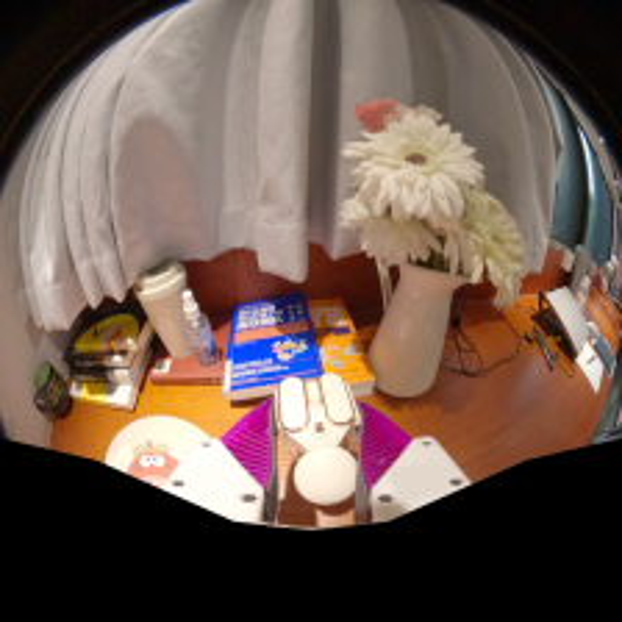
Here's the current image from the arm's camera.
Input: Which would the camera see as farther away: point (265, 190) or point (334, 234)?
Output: point (334, 234)
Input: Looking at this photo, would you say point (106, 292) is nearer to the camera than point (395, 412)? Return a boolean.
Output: true
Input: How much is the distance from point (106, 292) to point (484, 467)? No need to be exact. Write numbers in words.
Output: five hundred ninety-five millimetres
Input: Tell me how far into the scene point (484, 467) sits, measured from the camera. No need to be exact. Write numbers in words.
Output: two hundred twenty-two millimetres
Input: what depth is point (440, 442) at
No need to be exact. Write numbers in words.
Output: two hundred seventy-seven millimetres
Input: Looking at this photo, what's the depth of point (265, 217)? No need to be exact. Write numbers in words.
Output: two hundred fifty-seven millimetres
